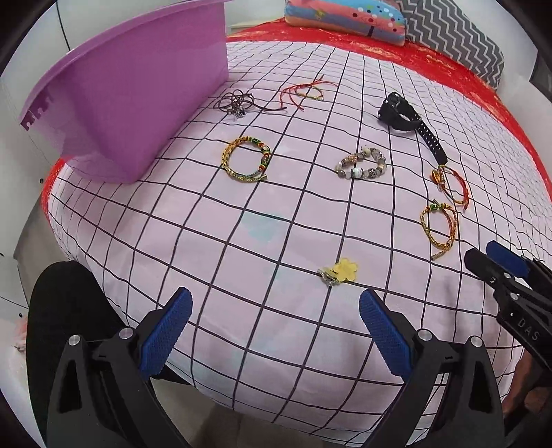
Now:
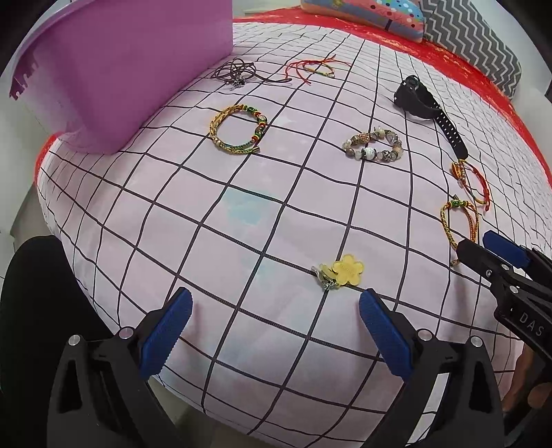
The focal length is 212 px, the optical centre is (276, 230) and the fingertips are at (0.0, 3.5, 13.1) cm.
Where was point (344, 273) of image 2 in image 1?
[343, 272]
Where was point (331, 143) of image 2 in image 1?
[325, 167]
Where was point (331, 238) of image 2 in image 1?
[331, 247]
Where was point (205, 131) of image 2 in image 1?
[218, 163]
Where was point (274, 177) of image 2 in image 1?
[281, 201]
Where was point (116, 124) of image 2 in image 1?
[133, 156]
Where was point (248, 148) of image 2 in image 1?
[257, 176]
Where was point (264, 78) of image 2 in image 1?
[261, 107]
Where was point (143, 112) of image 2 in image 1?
[156, 143]
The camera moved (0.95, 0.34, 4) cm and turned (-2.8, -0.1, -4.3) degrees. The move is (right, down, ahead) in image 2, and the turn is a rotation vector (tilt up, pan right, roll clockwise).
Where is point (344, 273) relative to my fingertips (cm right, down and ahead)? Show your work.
Match in image 1: (343, 272)
Lens distortion: small
Corrected for the turn = (343, 272) rotated by (2.8, 0.1, 4.3) degrees = (340, 266)
Disparity in y = 266 - 273 = -7 px, too small to triangulate
Depth ≈ 12.8 cm
Right of the camera ≈ 4.4 cm
Down from the camera ≈ 2.7 cm
Offset = (right, down, depth) - fingertips = (4.4, 2.7, 12.8) - (0.0, 3.5, 13.1) = (4.4, -0.8, -0.3) cm
Between the fingers? maybe
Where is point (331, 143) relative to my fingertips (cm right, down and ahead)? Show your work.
Match in image 1: (325, 167)
Lens distortion: too large to triangulate
Depth ≈ 17.8 cm
Right of the camera ≈ 5.0 cm
Down from the camera ≈ -8.0 cm
Offset = (right, down, depth) - fingertips = (5.0, -8.0, 17.8) - (0.0, 3.5, 13.1) = (5.0, -11.5, 4.7) cm
Between the fingers? no
